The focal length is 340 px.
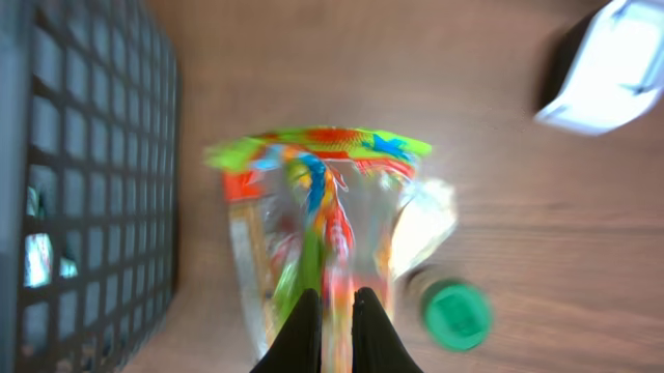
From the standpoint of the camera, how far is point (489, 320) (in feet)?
1.077

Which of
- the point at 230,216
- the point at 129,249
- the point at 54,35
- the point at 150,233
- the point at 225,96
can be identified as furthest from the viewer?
the point at 225,96

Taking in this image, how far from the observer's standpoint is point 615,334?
1.356ft

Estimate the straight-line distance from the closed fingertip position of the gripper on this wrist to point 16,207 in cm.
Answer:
16.7

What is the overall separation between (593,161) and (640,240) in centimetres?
11.5

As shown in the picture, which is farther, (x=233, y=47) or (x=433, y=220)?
(x=233, y=47)

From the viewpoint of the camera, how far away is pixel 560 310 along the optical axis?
41.3cm

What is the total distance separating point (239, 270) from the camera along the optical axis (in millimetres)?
377

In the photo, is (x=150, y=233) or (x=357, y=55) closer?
(x=150, y=233)

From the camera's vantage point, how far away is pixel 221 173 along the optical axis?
412 mm

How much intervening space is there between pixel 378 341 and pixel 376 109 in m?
0.380

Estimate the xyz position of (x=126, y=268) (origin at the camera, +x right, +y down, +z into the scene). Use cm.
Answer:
(-16.3, 6.4, 26.4)

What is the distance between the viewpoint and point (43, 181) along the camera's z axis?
177mm

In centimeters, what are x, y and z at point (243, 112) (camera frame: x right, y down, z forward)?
(-11.1, -9.3, 41.6)

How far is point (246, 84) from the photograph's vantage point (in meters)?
0.418

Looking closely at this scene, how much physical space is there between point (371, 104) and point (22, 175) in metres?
0.341

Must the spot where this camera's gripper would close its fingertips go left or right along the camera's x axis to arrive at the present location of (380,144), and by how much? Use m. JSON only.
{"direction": "right", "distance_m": 0.058}

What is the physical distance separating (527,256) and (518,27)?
0.292 metres

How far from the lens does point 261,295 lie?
0.364 m

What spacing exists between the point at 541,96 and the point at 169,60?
44.4 centimetres

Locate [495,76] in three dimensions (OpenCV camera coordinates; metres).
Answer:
(0.206, -0.141, 0.426)

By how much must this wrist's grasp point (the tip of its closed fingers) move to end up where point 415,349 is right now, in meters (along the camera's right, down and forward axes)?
(0.101, 0.164, 0.313)

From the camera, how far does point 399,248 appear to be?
0.384 meters

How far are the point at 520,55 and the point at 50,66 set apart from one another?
1.559 ft

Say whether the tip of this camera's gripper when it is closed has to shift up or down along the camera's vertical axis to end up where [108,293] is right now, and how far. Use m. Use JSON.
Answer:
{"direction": "down", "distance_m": 0.043}

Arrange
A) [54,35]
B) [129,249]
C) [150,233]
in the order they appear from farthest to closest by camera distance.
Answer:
[150,233] > [129,249] > [54,35]

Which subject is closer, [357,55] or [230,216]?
[230,216]
